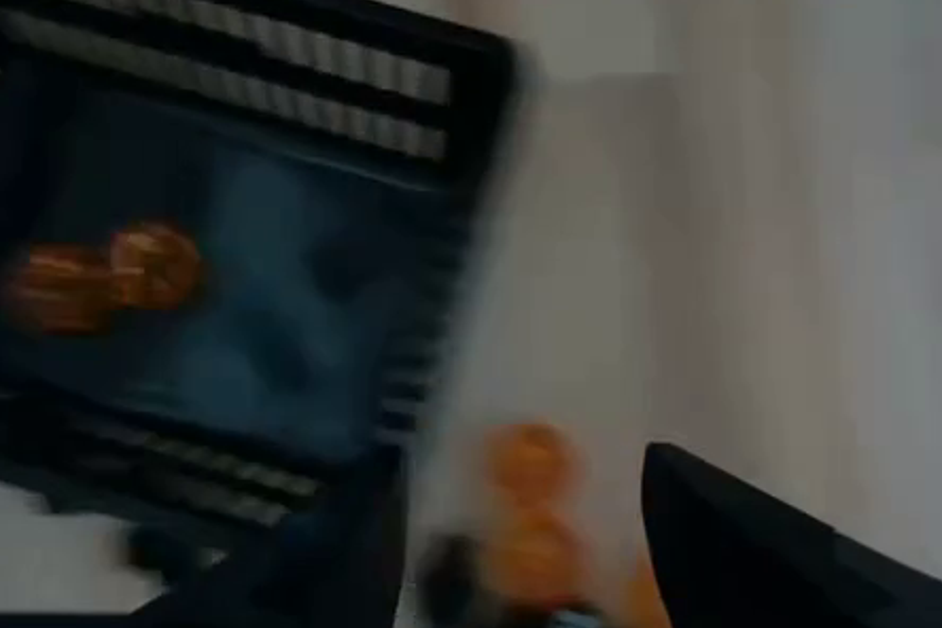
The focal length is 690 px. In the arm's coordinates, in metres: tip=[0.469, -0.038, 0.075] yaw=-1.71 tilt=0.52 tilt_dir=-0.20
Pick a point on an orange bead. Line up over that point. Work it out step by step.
Orange bead: pixel (531, 450)
Spot straight below the gripper: (489, 471)
Gap right in the picture ≈ 0.010 m
Gap up in the picture ≈ 0.005 m
Picture right, in the arm's axes = (cos(yaw), sin(yaw)) = (cos(-1.71), sin(-1.71)) = (-0.139, -0.990)
Picture up, in the arm's axes = (-sin(yaw), cos(yaw)) = (0.990, -0.139)
Move = gap right · picture right + gap up · picture up = 0.010 · (-0.139, -0.990) + 0.005 · (0.990, -0.139) = (0.004, -0.011) m
New position = tip + move = (0.469, -0.038) + (0.004, -0.011) = (0.473, -0.049) m
Distance to move = √(0.004² + (-0.011)²) = 0.012 m
Lined up before the move (within 0.02 m)? 0.012 < 0.02, so yes
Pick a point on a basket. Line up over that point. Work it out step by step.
Basket: pixel (18, 109)
Spot straight below the gripper: (489, 471)
Gap right in the picture ≈ -0.130 m
Gap up in the picture ≈ 0.097 m
Picture right, in the arm's axes = (cos(yaw), sin(yaw)) = (cos(-1.71), sin(-1.71)) = (-0.139, -0.990)
Picture up, in the arm's axes = (-sin(yaw), cos(yaw)) = (0.990, -0.139)
Move = gap right · picture right + gap up · picture up = -0.130 · (-0.139, -0.990) + 0.097 · (0.990, -0.139) = (0.114, 0.115) m
New position = tip + move = (0.469, -0.038) + (0.114, 0.115) = (0.583, 0.077) m
Distance to move = √(0.114² + 0.115²) = 0.162 m
Lined up before the move (within 0.02 m)? 0.162 ≥ 0.02, so no
